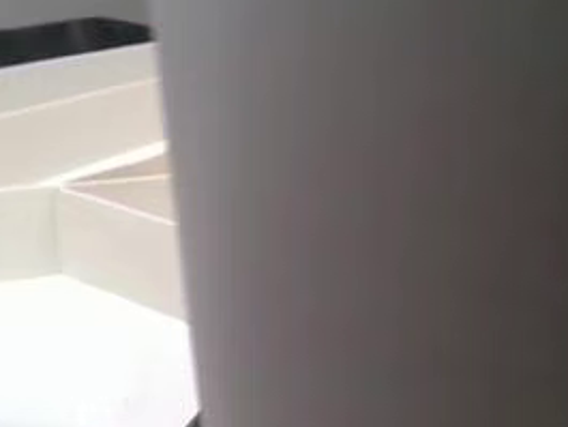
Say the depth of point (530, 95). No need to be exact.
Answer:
About 5 centimeters.
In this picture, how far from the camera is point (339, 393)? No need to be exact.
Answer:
About 6 centimeters.
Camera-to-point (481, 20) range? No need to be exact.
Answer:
About 5 centimeters.
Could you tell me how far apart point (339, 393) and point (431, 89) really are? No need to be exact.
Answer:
About 2 centimeters.
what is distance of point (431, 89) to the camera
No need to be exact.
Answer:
About 5 centimeters.
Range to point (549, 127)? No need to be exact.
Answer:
About 5 centimeters.
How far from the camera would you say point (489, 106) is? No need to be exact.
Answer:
About 5 centimeters.
